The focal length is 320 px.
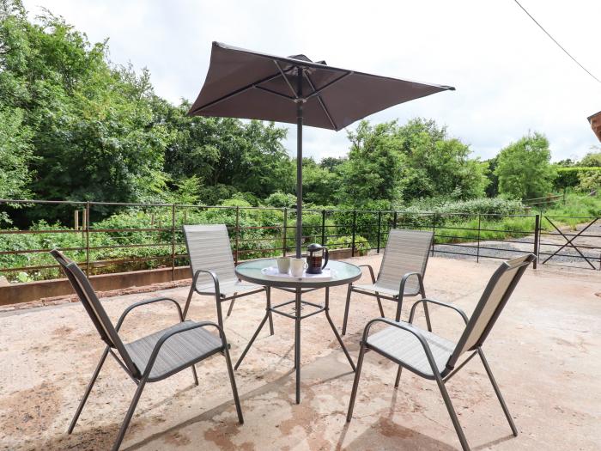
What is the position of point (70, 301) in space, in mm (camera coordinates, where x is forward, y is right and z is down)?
(3205, -2317, 771)

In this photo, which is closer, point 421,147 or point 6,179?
point 6,179

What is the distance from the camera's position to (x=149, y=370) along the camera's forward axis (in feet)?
4.03

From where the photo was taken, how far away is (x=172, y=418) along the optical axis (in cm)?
153

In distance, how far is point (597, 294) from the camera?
3877 millimetres

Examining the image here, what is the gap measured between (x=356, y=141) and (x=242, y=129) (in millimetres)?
7091

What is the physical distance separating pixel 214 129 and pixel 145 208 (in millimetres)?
9237

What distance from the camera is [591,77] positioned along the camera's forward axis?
8.32 meters

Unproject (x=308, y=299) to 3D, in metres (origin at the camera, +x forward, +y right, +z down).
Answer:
(3.55, 0.09, 0.83)

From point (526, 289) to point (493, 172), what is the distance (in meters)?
24.0

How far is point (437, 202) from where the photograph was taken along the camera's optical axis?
17.4 m

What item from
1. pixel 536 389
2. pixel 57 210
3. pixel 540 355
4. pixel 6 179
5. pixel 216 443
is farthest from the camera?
pixel 57 210

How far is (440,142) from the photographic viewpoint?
1964cm

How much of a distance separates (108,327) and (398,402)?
145 centimetres

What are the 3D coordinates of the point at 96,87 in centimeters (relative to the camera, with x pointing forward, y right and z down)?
(1258, -807, -547)

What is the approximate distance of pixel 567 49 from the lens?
7.33 meters

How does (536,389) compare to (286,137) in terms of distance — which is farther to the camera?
(286,137)

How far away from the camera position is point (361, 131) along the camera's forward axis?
50.9 feet

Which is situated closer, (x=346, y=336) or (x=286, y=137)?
(x=346, y=336)

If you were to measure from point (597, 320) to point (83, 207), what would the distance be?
36.7 ft

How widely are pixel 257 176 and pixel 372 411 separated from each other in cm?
1761

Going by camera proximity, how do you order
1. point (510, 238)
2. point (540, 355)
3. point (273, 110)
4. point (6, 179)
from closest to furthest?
1. point (540, 355)
2. point (273, 110)
3. point (6, 179)
4. point (510, 238)

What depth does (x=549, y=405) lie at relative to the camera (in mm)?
1694
